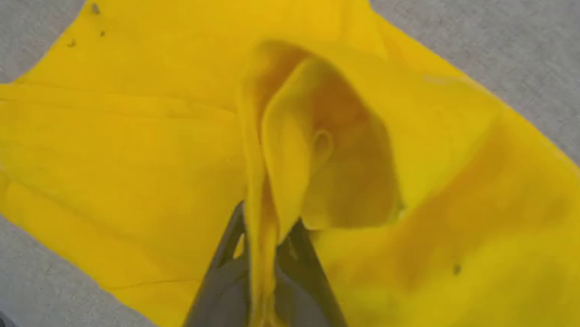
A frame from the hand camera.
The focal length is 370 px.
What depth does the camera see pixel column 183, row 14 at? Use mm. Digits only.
140
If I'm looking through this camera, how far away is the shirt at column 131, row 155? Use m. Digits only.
0.139
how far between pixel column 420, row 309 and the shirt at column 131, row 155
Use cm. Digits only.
12.3
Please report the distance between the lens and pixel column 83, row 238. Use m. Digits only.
0.148
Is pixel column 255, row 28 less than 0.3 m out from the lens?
yes
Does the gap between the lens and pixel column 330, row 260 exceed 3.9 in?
yes
